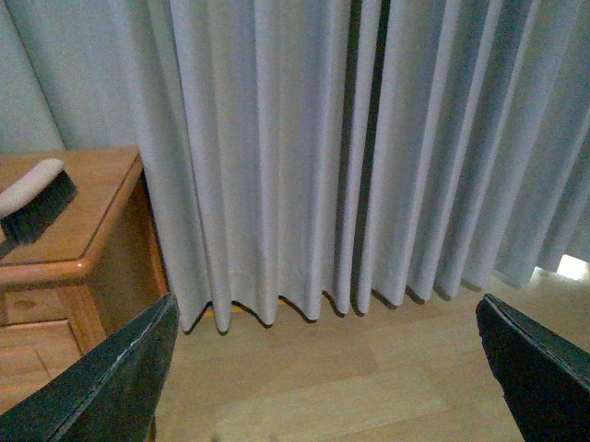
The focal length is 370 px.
* **point x=513, y=293 distance from viewpoint:** 1122 millimetres
* **measured depth of point x=478, y=197:** 887 millimetres
* **sensor-to-point x=206, y=131 distance:** 705 millimetres
* **straight-line distance point x=239, y=115 to point x=297, y=372:** 631 millimetres
